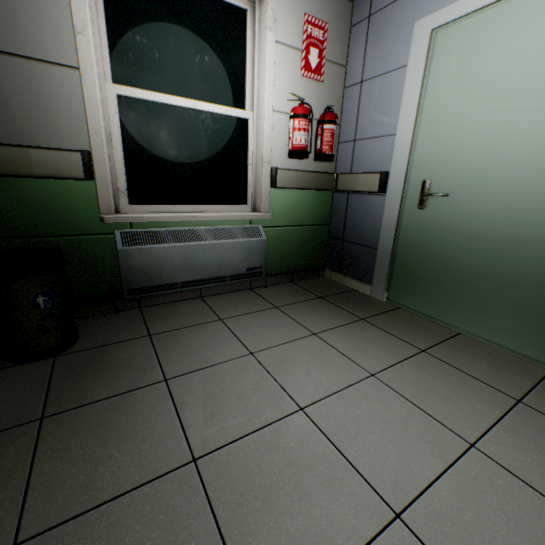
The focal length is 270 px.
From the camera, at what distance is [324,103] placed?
8.53 ft

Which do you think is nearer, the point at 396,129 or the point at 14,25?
the point at 14,25

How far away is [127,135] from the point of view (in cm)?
196

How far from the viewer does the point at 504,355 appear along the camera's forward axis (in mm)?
1774

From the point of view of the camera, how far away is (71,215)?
182 cm

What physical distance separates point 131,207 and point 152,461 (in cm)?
173

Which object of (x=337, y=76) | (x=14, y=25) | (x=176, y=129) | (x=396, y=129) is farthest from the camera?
(x=337, y=76)

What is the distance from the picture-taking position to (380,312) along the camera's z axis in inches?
91.1

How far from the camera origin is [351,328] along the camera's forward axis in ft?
6.67

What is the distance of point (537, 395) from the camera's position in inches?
56.2

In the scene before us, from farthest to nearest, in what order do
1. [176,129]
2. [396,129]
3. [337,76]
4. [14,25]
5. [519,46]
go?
[337,76], [396,129], [176,129], [519,46], [14,25]

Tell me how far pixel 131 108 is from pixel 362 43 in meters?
2.07

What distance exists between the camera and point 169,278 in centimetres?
214

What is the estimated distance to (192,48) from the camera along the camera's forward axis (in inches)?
81.4

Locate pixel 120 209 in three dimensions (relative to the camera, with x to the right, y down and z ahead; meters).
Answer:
(-1.14, -0.47, 2.05)

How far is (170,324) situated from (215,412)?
93 centimetres

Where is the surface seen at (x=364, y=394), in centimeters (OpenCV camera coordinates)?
(47, 62, 138)

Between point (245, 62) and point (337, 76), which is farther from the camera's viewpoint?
point (337, 76)

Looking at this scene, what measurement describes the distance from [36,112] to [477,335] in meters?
3.18

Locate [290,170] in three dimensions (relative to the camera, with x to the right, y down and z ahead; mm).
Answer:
(171, -950, 2545)

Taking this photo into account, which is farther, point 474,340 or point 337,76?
point 337,76

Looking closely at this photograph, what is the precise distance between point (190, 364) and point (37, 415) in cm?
67

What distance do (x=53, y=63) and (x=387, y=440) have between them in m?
2.63
